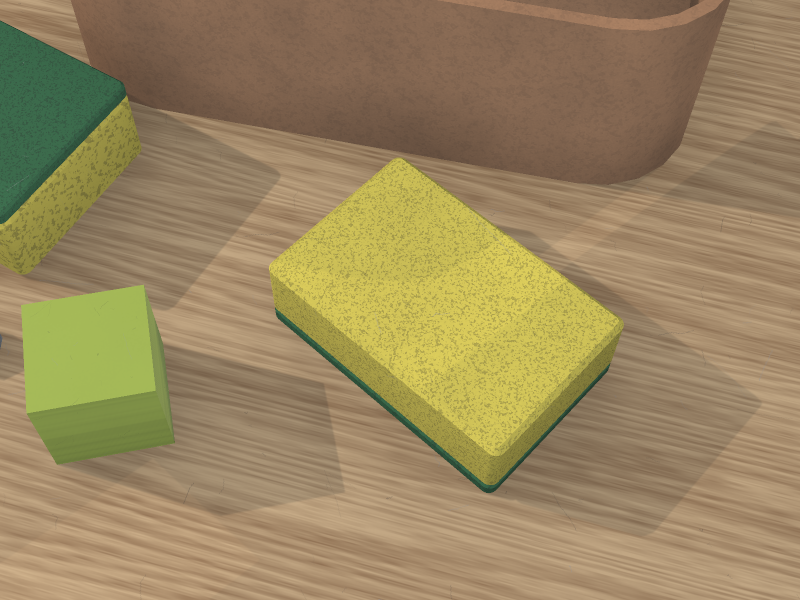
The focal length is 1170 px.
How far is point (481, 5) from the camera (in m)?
0.40
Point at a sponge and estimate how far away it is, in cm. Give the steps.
Location: (444, 321)
Endpoints: (327, 215), (564, 415)
Span in pixels = √((564 − 327)² + (415 − 215)²) = 310 px
Physical span ≈ 10.8 cm
Distance = focal length × physical span / span in pixels = 1170 × 10.8 / 310 = 40.8 cm
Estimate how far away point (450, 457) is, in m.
0.40
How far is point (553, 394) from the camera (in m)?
0.38
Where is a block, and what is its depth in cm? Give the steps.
Location: (96, 374)
Endpoints: (80, 295), (107, 455)
Span in pixels = √((107 − 80)² + (455 − 295)²) = 162 px
Physical span ≈ 5.7 cm
Distance = focal length × physical span / span in pixels = 1170 × 5.7 / 162 = 41.2 cm
